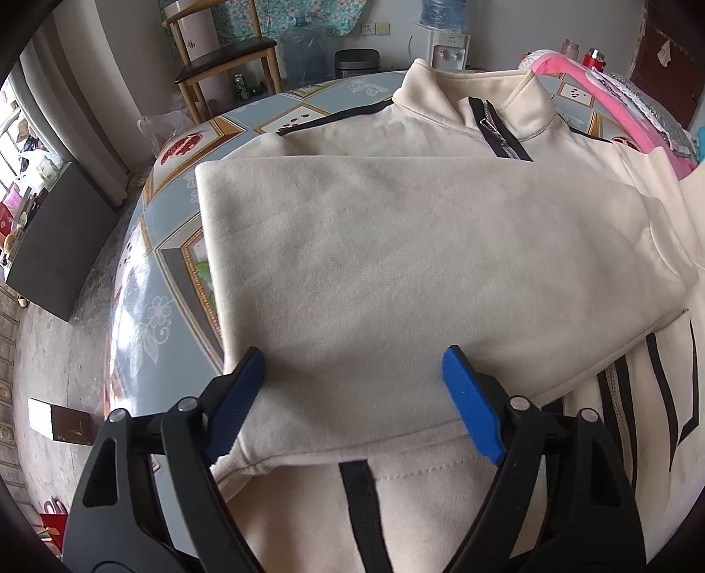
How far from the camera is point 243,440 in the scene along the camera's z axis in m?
0.10

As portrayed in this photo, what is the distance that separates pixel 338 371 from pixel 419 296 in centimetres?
5.1

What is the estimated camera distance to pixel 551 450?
55 mm

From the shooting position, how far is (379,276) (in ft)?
0.43

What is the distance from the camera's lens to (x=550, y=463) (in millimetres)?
88

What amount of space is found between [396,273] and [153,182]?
28.8 cm

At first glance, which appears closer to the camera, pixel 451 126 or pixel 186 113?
pixel 451 126

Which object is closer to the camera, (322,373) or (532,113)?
(322,373)

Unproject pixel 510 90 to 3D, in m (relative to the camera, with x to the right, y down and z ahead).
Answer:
(0.180, -0.220, 0.212)

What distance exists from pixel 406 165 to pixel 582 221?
0.15m

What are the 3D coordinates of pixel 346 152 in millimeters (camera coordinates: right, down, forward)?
(-6, -101, 193)

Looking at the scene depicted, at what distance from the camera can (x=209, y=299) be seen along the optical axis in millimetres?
154

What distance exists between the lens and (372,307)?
12.6 cm

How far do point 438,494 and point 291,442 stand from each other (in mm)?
66

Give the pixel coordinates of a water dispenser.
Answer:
(441, 44)

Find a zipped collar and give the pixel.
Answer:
[498,128]

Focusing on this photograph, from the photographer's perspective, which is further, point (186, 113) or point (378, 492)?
point (186, 113)

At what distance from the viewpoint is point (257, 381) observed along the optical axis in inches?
4.08

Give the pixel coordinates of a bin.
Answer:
(357, 62)

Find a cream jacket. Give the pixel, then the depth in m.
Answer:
(441,247), 0.138 m

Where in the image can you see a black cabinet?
[53, 247]

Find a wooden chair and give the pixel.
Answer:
(225,57)

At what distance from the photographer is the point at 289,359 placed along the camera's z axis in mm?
117
